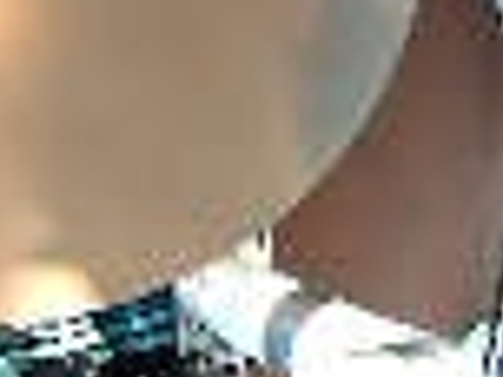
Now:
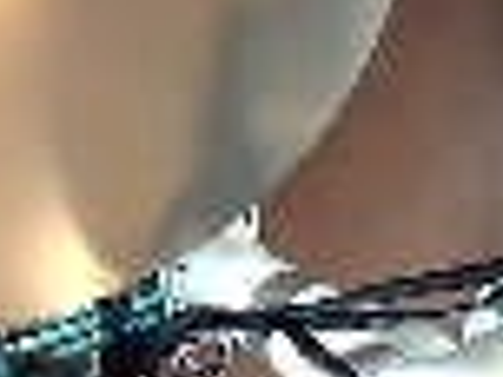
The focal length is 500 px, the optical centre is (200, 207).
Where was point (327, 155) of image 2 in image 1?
[317, 204]
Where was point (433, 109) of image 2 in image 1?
[420, 164]
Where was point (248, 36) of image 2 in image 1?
[275, 59]
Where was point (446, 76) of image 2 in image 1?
[434, 132]
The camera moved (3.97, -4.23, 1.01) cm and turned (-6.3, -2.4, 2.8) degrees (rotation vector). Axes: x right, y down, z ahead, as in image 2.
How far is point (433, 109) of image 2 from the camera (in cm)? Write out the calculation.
In image 1: (420, 164)
Lens distortion: too large to triangulate
Depth by eye ≈ 191.2 cm
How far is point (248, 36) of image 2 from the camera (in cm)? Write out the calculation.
In image 1: (275, 59)
Lens distortion: too large to triangulate
Depth by eye ≈ 42.8 cm
